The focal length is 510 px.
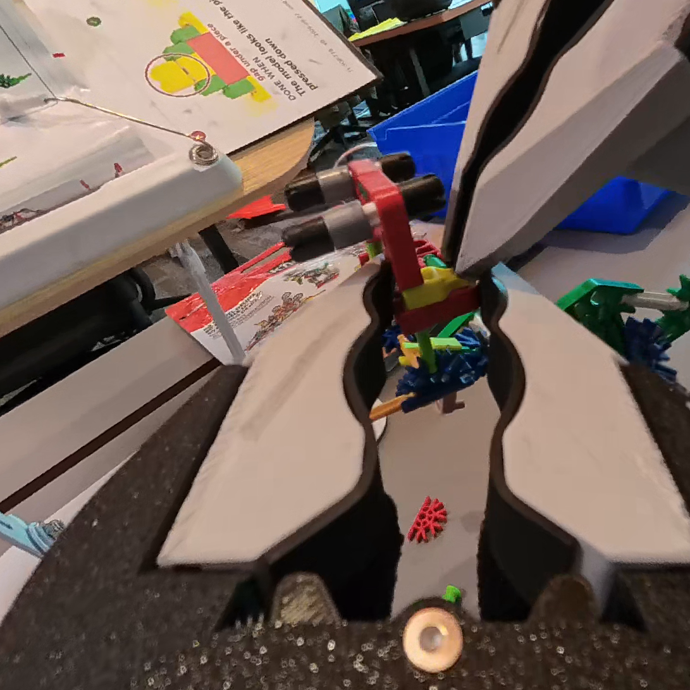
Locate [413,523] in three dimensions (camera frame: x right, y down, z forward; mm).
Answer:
(36, 85, 250)

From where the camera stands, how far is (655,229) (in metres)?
0.354

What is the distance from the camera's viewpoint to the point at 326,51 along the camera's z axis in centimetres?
28.8

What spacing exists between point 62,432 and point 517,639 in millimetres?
502

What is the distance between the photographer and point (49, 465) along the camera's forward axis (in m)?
0.452

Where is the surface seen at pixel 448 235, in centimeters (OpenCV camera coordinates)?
(2.7, -2.8, 12.5)

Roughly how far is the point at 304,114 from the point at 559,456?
0.251m

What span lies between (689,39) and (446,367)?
9.8 centimetres

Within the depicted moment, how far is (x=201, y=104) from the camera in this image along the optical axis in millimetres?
270

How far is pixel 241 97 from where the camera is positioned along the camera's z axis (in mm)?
274

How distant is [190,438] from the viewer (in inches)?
3.38

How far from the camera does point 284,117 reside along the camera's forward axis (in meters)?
0.272

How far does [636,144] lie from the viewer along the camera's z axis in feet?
0.288

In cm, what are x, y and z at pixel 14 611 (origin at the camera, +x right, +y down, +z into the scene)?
(-3.6, 3.0, 6.8)

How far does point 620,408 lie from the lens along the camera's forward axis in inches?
3.04

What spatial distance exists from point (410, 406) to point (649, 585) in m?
0.098
